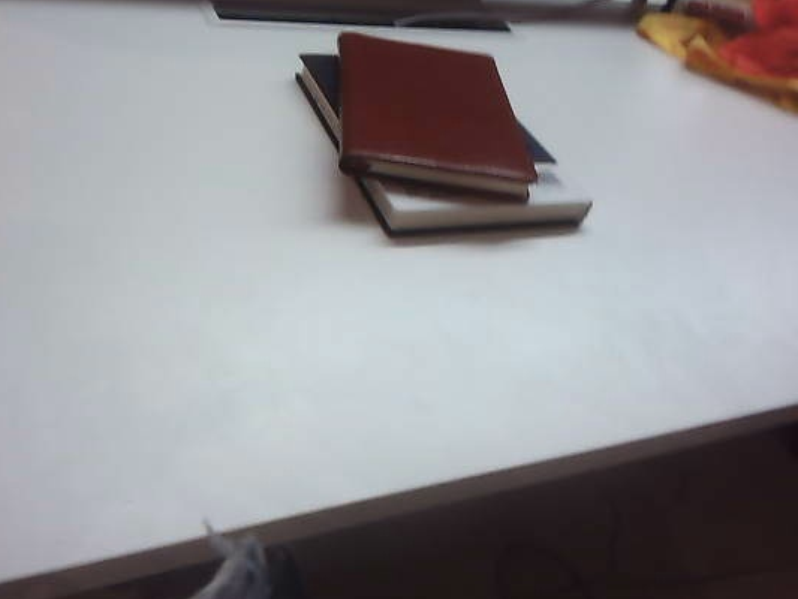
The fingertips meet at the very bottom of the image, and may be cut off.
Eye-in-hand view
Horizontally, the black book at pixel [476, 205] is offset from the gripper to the right.
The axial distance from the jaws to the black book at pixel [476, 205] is 41 cm.
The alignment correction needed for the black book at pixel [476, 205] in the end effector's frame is 11 cm right and 11 cm down.
